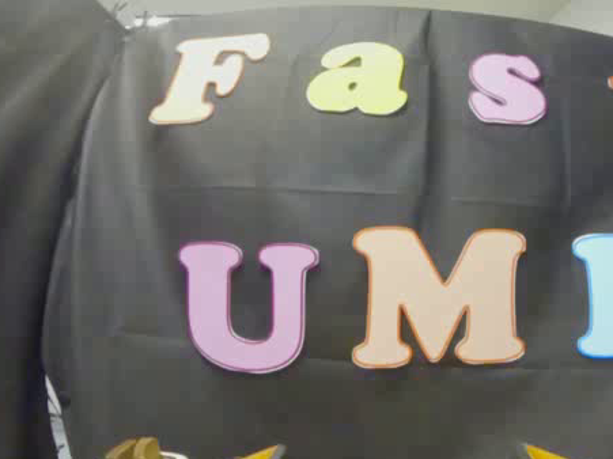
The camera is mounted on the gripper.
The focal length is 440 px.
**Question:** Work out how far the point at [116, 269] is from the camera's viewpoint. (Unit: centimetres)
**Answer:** 99.8 cm.

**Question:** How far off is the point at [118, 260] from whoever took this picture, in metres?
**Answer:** 1.003 m.

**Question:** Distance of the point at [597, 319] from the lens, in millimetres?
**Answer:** 769 mm.

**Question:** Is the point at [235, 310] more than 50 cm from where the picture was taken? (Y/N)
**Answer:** Y.

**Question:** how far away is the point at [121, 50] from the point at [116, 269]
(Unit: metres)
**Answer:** 0.796 m.

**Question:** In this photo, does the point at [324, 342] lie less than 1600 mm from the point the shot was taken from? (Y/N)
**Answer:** Y.

